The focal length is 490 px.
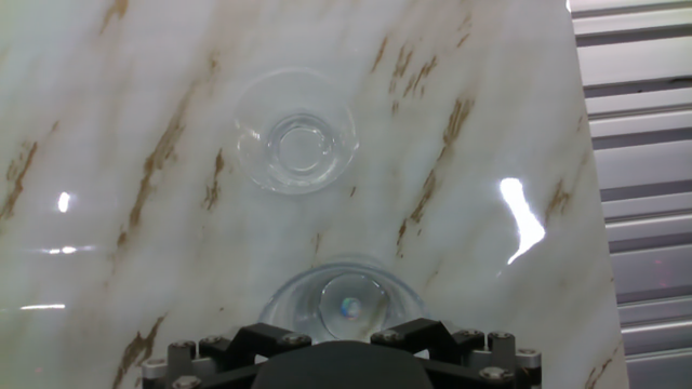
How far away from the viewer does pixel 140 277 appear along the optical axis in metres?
0.352

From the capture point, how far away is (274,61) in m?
0.361

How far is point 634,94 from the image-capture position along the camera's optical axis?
371mm

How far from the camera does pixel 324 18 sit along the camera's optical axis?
36.4 cm

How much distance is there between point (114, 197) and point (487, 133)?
0.277 metres

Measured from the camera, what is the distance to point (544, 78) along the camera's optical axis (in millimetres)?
367

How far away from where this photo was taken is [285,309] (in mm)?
351

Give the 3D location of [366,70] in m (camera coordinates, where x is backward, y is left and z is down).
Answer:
(-0.363, -0.013, -0.089)

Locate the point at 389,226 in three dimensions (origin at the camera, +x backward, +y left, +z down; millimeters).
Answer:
(-360, -30, 27)

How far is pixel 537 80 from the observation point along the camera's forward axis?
367mm

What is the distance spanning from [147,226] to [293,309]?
0.398 ft

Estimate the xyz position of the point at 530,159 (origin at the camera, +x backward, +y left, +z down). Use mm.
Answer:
(-365, -135, -23)

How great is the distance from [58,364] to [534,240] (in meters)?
0.355

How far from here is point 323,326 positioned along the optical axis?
0.350 metres

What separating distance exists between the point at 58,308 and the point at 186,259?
96 mm

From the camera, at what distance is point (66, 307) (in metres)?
0.350

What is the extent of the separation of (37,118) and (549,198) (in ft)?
1.244

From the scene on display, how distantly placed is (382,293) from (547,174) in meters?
0.151
